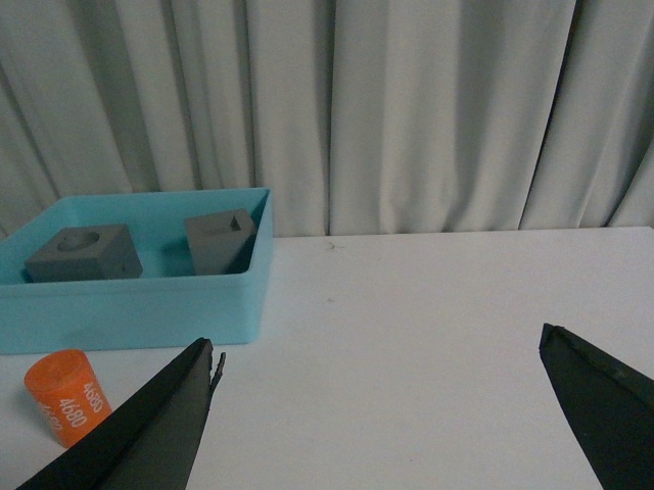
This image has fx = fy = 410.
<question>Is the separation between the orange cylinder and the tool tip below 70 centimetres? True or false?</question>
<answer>true</answer>
